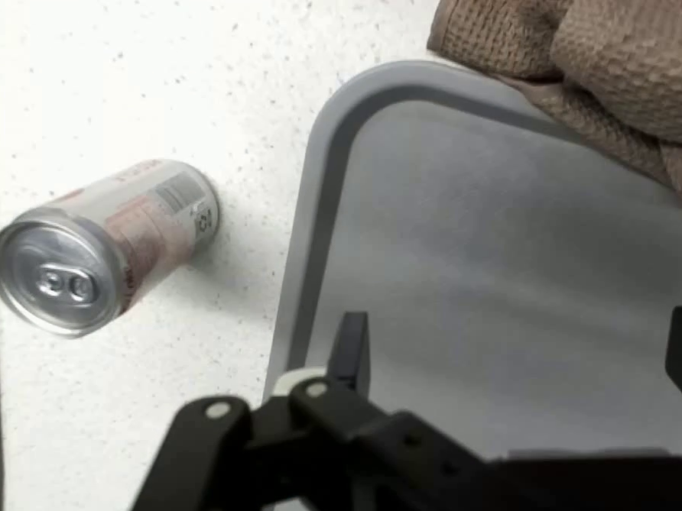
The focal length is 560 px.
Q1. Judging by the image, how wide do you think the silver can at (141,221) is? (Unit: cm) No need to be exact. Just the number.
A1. 6

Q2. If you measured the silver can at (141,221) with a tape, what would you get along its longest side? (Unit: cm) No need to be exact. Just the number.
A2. 11

